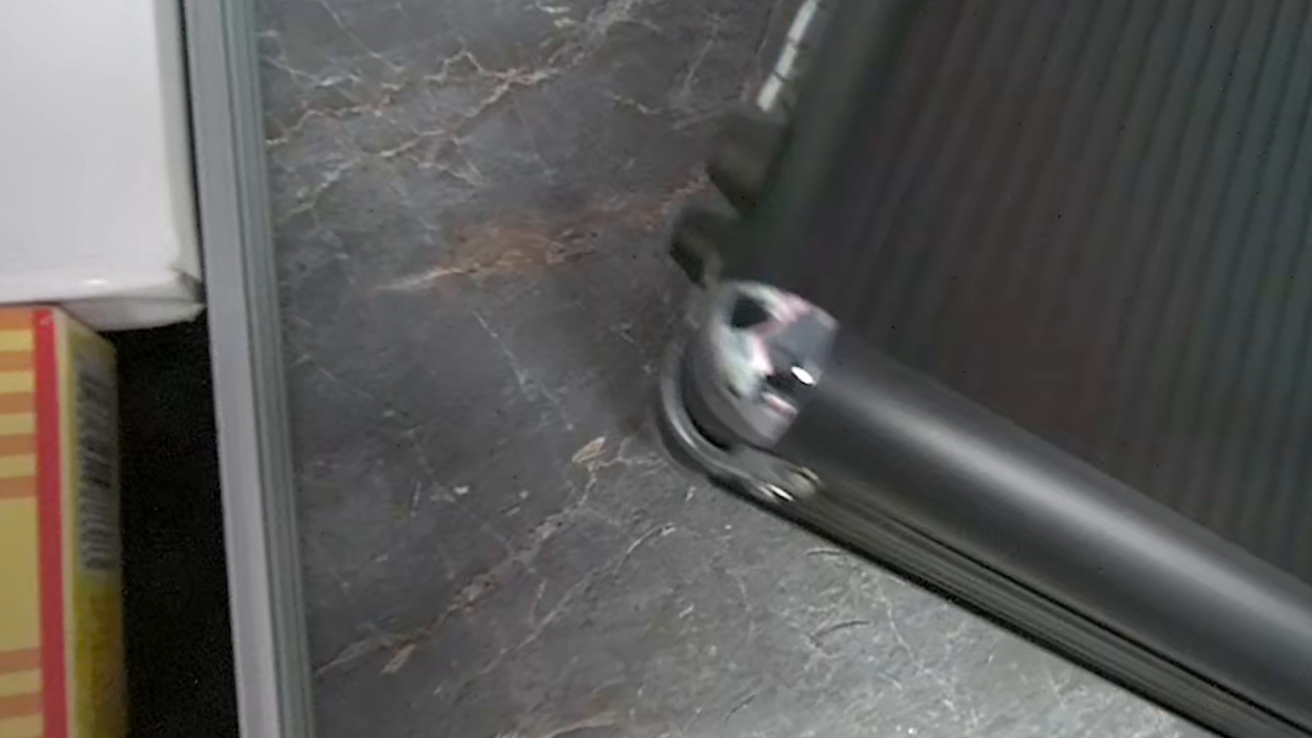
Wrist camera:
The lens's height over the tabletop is 18 centimetres.
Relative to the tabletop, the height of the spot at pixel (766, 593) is 0 centimetres.
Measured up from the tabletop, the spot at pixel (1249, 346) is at 7 centimetres.
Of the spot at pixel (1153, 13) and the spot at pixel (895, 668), the spot at pixel (1153, 13) is higher.
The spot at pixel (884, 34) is 7 centimetres above the tabletop.
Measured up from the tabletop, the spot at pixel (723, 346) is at 7 centimetres.
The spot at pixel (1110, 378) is 7 centimetres above the tabletop.
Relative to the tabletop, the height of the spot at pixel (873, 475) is 7 centimetres.
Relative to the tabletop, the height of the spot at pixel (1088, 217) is 7 centimetres.
